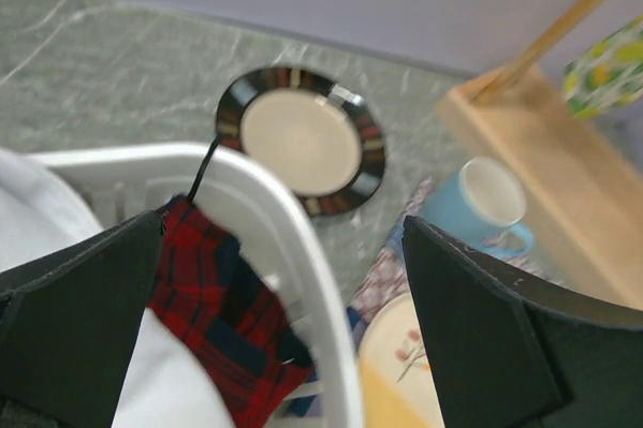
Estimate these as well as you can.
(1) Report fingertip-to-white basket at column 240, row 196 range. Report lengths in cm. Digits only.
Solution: 18.2
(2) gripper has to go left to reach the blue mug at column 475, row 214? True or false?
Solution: false
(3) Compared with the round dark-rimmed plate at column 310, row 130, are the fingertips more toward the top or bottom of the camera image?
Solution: bottom
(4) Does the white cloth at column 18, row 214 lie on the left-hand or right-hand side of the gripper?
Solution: left
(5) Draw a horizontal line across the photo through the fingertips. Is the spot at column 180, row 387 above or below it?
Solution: below
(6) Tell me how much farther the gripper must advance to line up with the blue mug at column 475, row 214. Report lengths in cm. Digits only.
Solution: 17.5
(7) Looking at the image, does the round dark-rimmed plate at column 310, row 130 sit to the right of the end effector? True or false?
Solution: true
